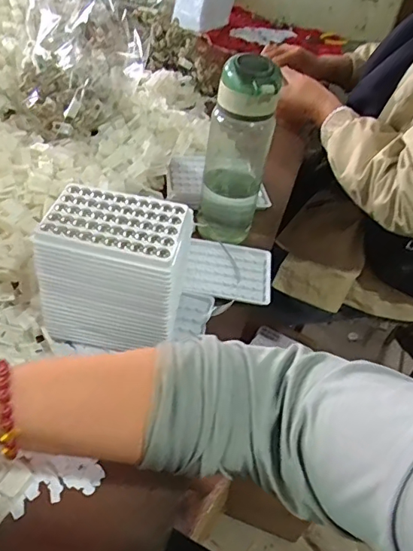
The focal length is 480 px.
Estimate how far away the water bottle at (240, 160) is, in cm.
56.8
